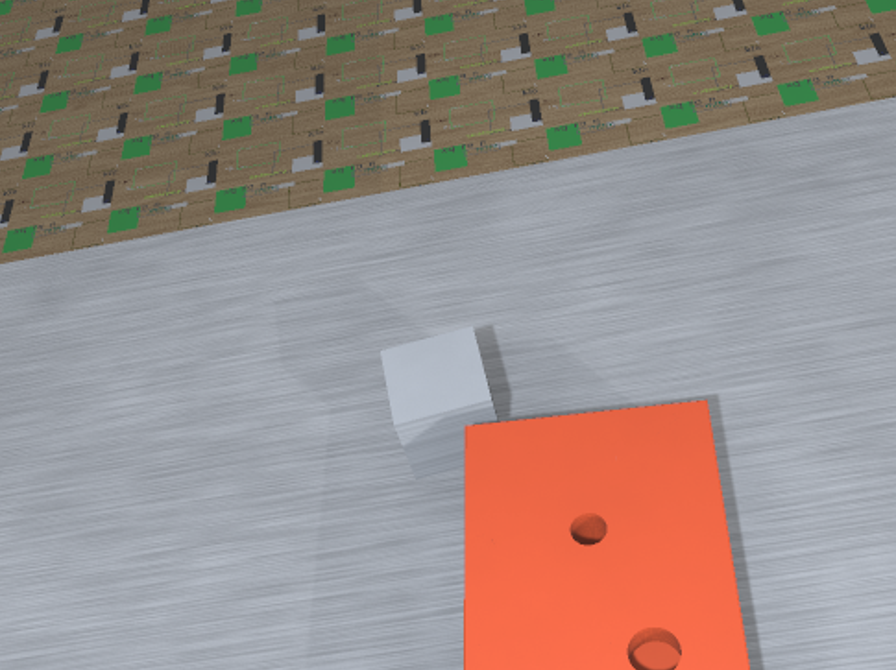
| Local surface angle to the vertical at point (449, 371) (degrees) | 90 |
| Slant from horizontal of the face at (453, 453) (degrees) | 90 |
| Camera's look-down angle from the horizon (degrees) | 48 |
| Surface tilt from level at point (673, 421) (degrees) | 0 |
